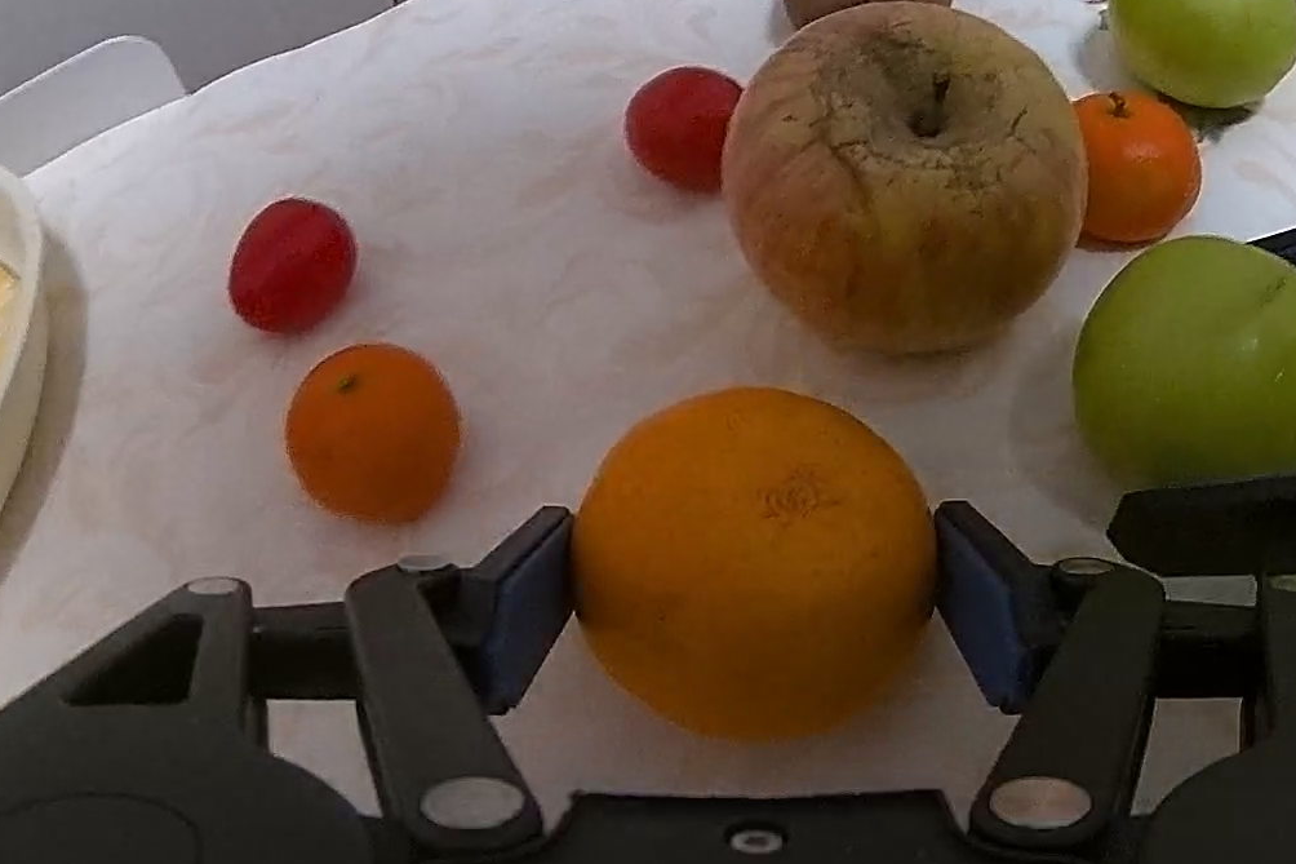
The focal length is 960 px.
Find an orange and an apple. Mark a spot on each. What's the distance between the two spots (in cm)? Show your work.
Orange: at (751, 546), depth ≈ 12.6 cm
Apple: at (901, 151), depth ≈ 16.6 cm
Gap in the image plane ≈ 6.5 cm
Depth gap = 16.6 − 12.6 = 4.0 cm
Distance = √(gap in the image plane² + depth gap²) = √(6.5² + 4.0²) = 7.6 cm
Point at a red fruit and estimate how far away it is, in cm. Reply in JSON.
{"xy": [292, 261], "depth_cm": 21.0}
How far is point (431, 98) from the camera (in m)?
0.279
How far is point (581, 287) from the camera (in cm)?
22.6
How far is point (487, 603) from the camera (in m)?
0.109
